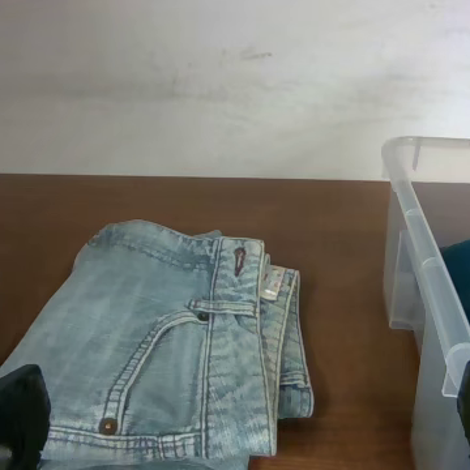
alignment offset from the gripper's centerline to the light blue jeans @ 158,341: 0.069 m left and 0.125 m down
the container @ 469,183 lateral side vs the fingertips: right
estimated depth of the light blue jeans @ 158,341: 0.297 m
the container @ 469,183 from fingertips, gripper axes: 0.181 m right, 0.045 m down and 0.272 m forward
